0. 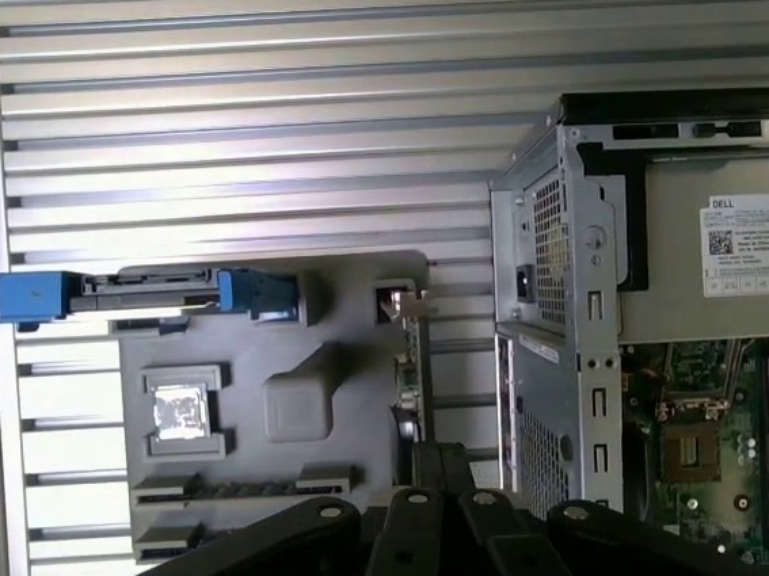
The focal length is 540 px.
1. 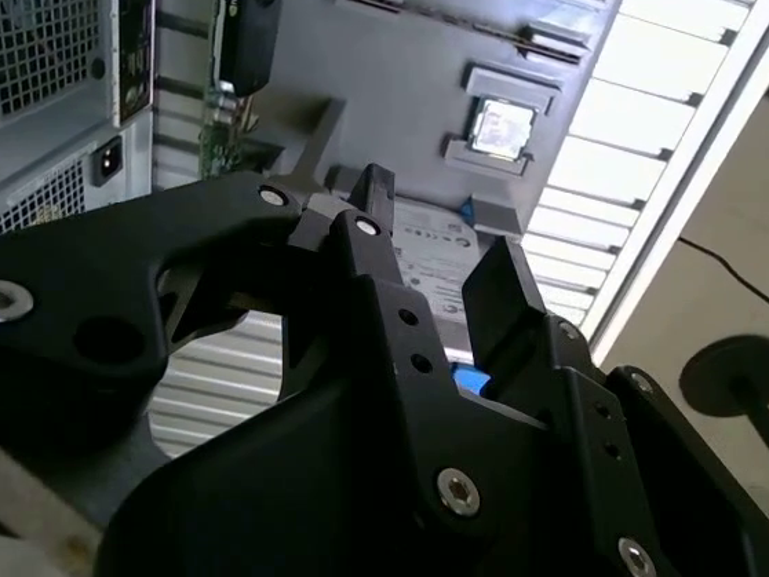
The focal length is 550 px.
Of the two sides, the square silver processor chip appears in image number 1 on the right.
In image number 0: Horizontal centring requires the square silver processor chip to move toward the right.
